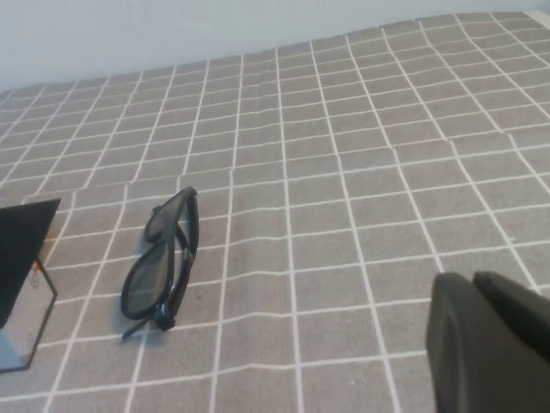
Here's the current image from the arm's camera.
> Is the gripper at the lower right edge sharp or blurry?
Blurry
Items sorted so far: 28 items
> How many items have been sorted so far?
28 items
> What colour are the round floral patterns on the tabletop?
There are none; it has a grid of pale lines.
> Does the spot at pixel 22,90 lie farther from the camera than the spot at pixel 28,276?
yes
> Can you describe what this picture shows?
A pair of dark sunglasses rests on a grey surface with a grid of pale lines, with a black and white object at the left edge and part of a dark gripper at the lower right.
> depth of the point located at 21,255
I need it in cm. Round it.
37 cm
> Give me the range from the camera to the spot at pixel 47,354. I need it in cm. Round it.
35 cm
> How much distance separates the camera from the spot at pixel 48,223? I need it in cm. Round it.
40 cm
